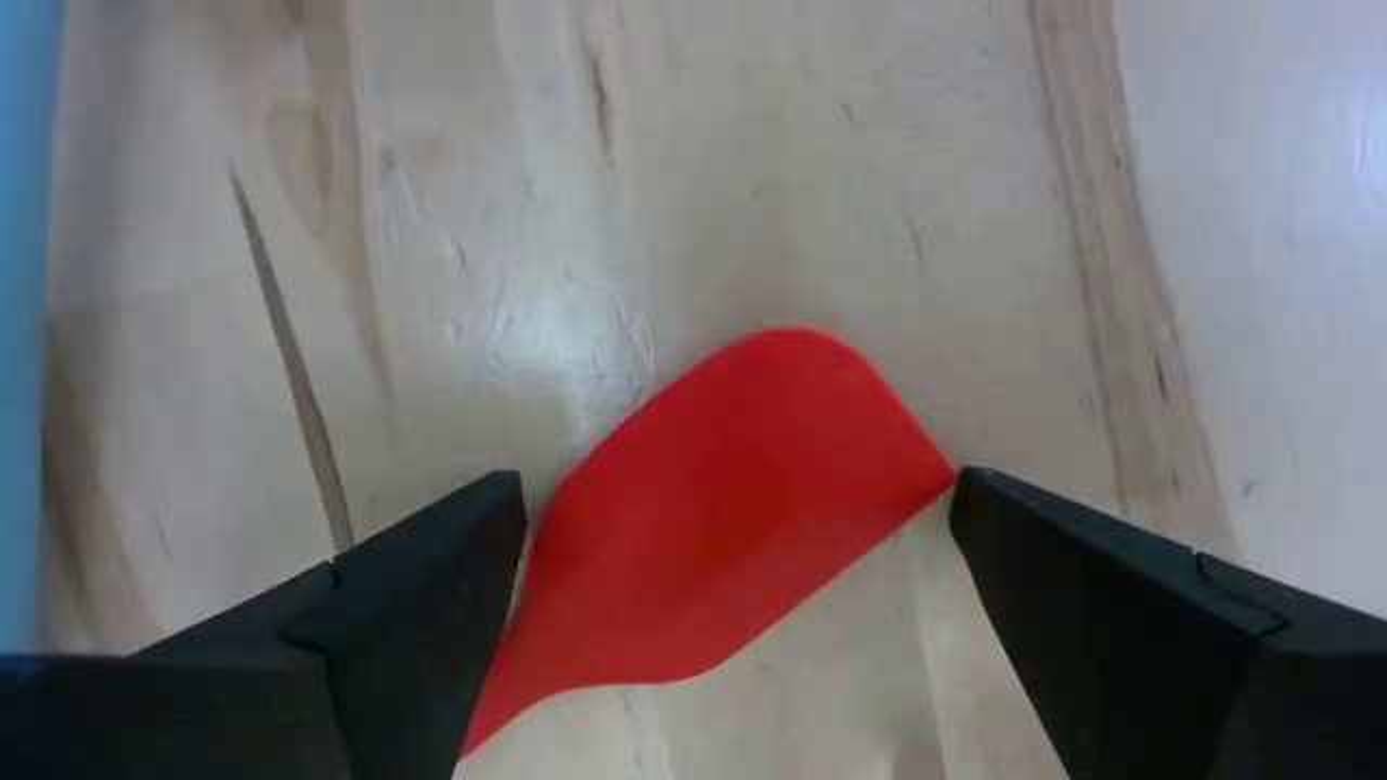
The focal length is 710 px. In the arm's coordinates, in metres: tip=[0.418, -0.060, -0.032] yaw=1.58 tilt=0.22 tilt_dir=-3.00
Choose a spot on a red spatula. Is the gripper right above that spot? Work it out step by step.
Red spatula: pixel (727, 510)
Going straight down, the gripper lands at: (757, 504)
Gap right in the image: about -0.005 m
Gap up in the image: about 0.006 m
Image right, in the arm's axes = (cos(yaw), sin(yaw)) = (cos(1.58), sin(1.58)) = (-0.009, 1.000)
Image up, in the arm's axes = (-sin(yaw), cos(yaw)) = (-1.000, -0.009)
Move = gap right * image right + gap up * image up = -0.005 * (-0.009, 1.000) + 0.006 * (-1.000, -0.009) = (-0.006, -0.005) m
Target = tip + move = (0.418, -0.060) + (-0.006, -0.005) = (0.412, -0.065) m
Distance to move = sqrt((-0.006)^2 + (-0.005)^2) = 0.008 m
Lined up (within 0.02 m)? 0.008 < 0.02, so yes
